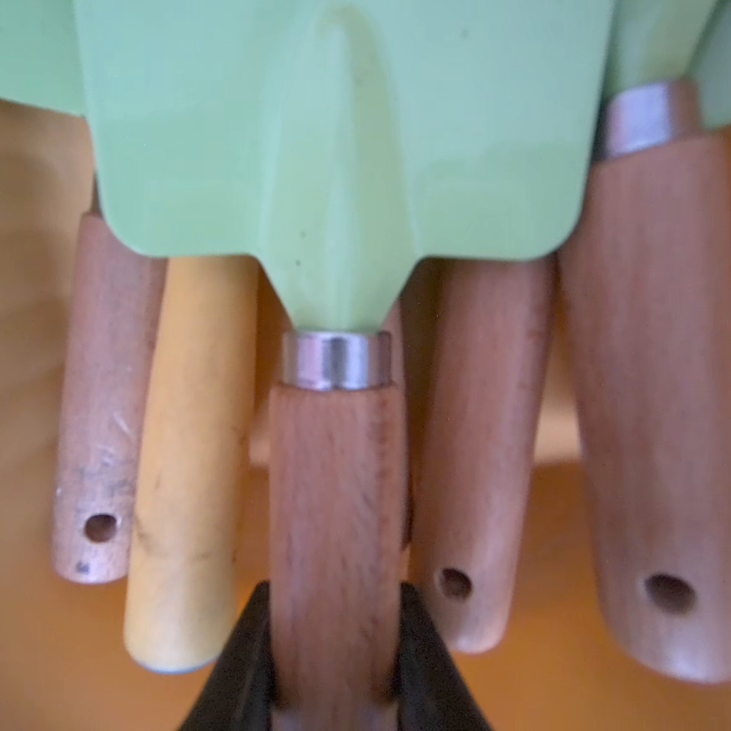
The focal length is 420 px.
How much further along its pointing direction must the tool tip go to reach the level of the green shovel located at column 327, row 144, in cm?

0.6

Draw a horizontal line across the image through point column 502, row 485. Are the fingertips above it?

no

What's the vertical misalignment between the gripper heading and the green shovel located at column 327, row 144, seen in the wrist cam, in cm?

up 8.6

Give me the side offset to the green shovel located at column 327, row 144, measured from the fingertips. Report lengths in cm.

left 0.1

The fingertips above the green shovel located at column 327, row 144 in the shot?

no

